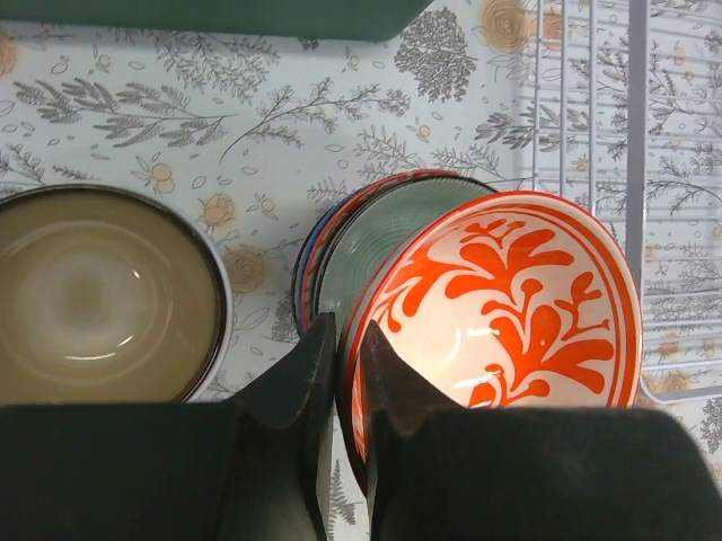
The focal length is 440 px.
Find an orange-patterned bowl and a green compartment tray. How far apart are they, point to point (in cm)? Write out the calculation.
Orange-patterned bowl: pixel (508, 303), depth ≈ 17.6 cm
Green compartment tray: pixel (332, 19), depth ≈ 24.5 cm
Offset in the image plane ≈ 17.1 cm
Depth offset = 24.5 - 17.6 = 6.9 cm
Distance = √(offset in the image plane² + depth offset²) = √(17.1² + 6.9²) = 18.4 cm
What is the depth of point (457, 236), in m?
0.157
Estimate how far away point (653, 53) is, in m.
0.345
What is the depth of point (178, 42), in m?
0.255
